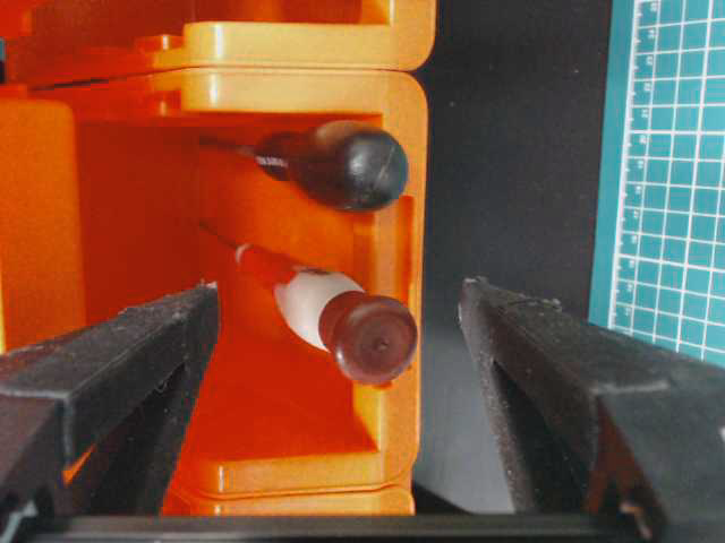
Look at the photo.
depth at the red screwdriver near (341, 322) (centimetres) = 15.2
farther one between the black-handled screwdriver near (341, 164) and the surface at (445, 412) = surface at (445, 412)
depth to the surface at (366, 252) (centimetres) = 18.1
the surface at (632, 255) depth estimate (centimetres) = 29.4
